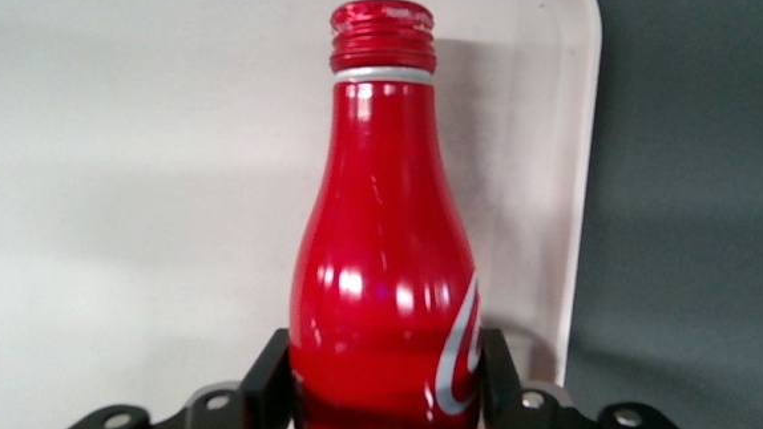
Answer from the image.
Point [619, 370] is 0.0 centimetres above the table.
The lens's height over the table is 17.0 centimetres.
